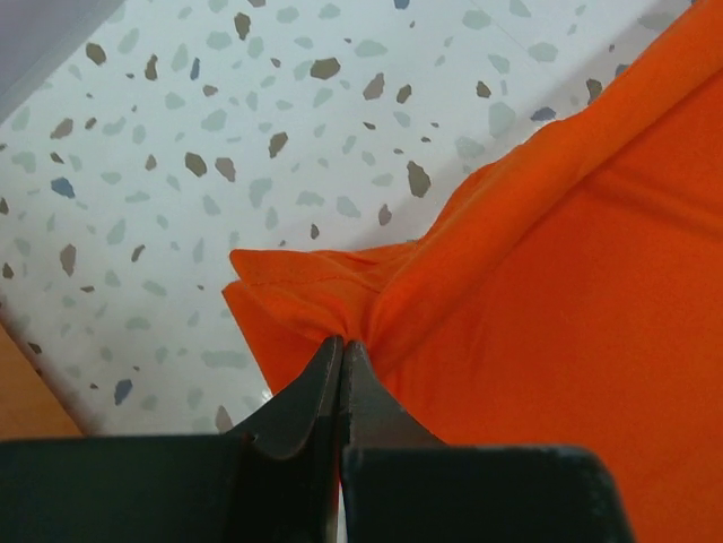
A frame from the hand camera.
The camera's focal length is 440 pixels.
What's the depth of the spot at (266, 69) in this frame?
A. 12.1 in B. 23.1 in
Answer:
A.
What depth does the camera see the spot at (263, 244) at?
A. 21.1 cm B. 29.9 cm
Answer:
B.
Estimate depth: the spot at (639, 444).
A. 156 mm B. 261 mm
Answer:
B.
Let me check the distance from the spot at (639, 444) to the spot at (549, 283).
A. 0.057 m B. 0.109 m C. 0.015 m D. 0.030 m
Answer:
B.
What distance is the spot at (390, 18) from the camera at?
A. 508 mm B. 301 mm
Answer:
B.
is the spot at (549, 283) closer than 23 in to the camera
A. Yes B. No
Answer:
A.
